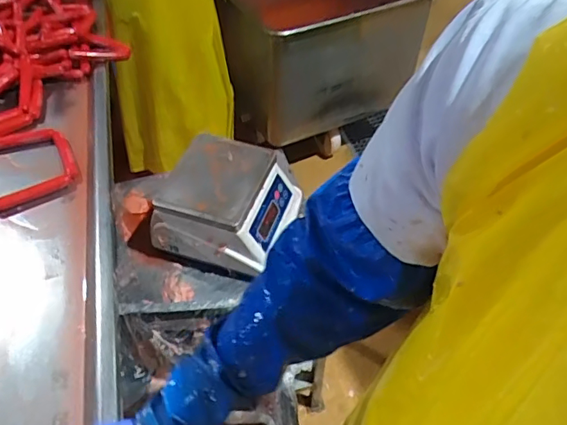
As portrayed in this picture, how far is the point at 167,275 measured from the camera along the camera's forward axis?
99.8cm

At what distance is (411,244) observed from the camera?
38.5cm

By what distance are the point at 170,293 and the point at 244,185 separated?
254 millimetres

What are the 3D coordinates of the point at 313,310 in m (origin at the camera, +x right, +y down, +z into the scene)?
(0.030, 0.098, 0.512)

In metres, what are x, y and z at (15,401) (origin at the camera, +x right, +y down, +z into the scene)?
(-0.370, 0.261, 0.679)

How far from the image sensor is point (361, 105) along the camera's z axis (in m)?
1.99

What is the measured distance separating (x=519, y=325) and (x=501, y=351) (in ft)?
0.06

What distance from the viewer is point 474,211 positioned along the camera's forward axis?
28.4 cm

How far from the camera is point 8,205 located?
2.929 ft

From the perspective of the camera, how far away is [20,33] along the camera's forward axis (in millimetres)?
1188

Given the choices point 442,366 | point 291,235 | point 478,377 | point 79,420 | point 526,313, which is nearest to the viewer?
point 526,313

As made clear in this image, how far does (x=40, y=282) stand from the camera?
31.32 inches

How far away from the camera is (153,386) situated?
3.209ft

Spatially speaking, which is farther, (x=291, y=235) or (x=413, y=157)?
(x=291, y=235)

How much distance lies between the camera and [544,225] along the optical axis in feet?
0.80

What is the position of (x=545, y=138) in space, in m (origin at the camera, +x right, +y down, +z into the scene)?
(0.118, -0.033, 0.236)

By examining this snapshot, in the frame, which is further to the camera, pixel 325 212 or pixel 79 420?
pixel 79 420

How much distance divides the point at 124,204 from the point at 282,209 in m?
0.36

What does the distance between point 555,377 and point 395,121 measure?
0.586ft

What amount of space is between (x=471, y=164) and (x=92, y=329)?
2.121 ft

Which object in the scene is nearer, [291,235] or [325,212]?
[325,212]

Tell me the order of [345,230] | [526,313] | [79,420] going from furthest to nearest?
1. [79,420]
2. [345,230]
3. [526,313]

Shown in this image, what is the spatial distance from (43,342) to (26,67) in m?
0.71
